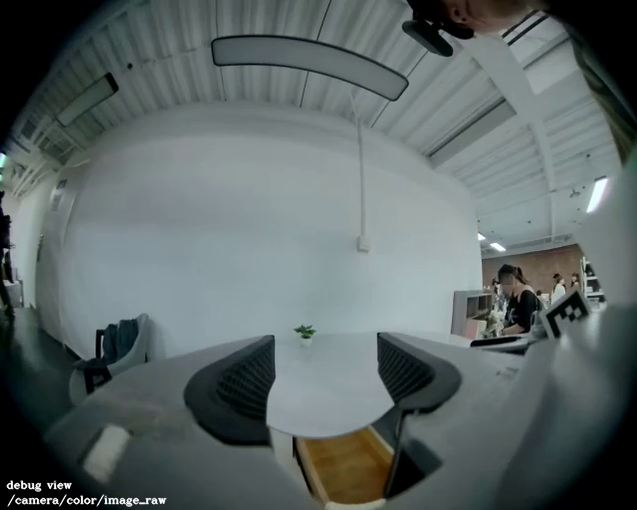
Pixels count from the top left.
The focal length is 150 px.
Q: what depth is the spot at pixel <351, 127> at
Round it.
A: Its depth is about 107 cm.
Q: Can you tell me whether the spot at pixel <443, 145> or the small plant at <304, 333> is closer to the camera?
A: The small plant at <304, 333>, it seems.
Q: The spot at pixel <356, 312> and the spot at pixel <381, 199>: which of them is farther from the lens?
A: The spot at pixel <381, 199> is deeper.
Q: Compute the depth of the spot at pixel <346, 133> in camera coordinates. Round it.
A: The depth is 104 cm.
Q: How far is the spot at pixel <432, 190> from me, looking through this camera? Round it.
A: It's roughly 127 cm from the lens.
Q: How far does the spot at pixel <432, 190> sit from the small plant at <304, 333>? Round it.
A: It comes to 173 cm.
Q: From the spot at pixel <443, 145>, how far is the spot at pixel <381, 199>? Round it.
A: approx 114 cm
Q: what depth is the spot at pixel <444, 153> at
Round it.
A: Depth: 111 cm.
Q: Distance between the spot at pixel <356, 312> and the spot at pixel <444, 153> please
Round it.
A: Close to 180 cm.
